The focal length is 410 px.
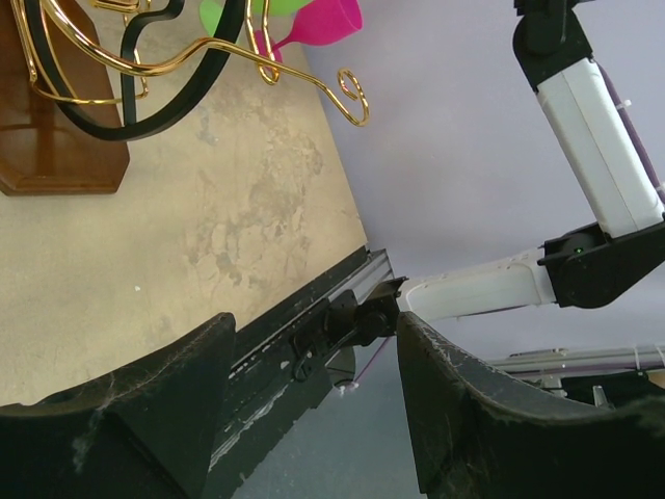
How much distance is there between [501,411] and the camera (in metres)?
0.06

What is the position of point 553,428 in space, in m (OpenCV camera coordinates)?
(0.024, 0.020, 0.045)

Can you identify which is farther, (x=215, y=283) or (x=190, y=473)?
(x=215, y=283)

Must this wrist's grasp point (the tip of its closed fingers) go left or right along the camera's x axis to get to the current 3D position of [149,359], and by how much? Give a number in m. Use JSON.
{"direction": "left", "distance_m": 0.037}

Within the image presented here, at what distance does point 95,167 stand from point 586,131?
48.5 centimetres

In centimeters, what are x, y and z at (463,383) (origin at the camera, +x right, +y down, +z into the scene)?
(2.6, 2.6, 8.1)

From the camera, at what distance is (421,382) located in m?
0.11

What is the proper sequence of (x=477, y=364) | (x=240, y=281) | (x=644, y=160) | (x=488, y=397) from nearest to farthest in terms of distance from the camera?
(x=488, y=397) → (x=477, y=364) → (x=644, y=160) → (x=240, y=281)

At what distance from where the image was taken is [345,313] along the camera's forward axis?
63.1cm

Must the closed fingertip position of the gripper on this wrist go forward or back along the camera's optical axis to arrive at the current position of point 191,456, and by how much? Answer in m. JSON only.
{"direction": "back", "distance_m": 0.046}

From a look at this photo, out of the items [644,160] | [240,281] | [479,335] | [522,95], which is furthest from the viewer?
[479,335]

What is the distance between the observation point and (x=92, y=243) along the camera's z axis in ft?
1.24

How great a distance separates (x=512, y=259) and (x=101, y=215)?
1.532 ft

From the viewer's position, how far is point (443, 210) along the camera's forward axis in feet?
2.68

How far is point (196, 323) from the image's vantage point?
45.8 cm

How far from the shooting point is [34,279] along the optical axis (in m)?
0.33

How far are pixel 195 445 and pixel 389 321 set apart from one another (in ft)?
1.58

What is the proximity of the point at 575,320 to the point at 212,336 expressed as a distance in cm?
81.9

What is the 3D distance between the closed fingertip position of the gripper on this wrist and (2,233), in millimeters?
314

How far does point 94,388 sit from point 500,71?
0.78 m

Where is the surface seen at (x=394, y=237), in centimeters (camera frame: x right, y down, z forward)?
(12.4, -3.4, 88.6)

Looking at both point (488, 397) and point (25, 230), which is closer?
point (488, 397)

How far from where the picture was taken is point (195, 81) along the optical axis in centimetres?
26.1

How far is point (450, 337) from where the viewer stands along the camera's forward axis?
0.90m

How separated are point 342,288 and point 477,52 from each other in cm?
48.0

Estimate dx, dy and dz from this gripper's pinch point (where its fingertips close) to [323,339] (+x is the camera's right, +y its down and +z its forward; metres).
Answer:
(-0.014, 0.110, 0.484)

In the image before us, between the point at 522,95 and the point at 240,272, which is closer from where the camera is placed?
the point at 240,272
